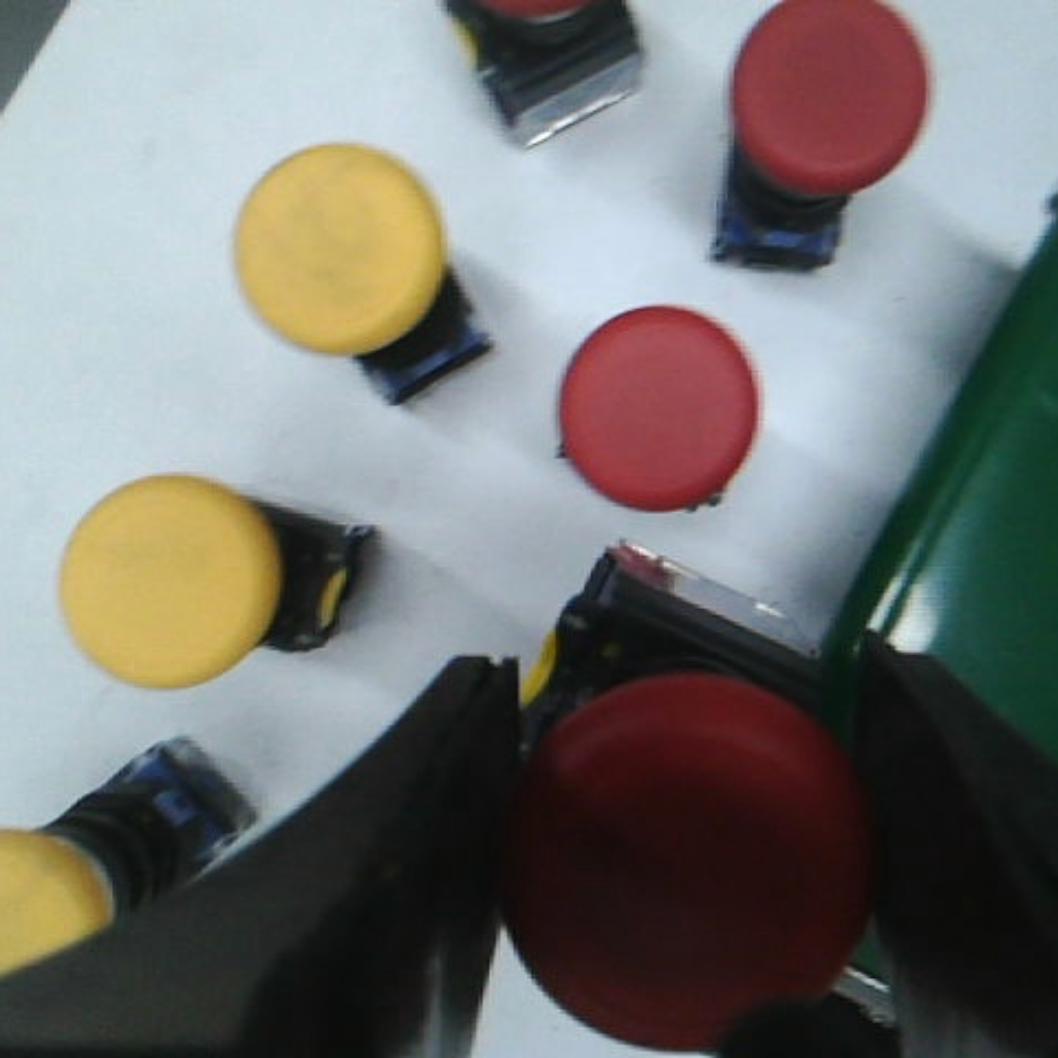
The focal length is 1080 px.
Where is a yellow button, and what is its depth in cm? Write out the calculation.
Position in the image: (340, 236)
Opposite edges: (341, 144), (341, 353)
Span in pixels = 353 − 144 = 209 px
Real span ≈ 3.8 cm
Distance from the camera = focal length × real span / span in pixels = 1080 × 3.8 / 209 = 19.6 cm
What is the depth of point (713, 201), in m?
0.279
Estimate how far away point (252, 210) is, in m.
0.198
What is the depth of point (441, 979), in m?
0.092
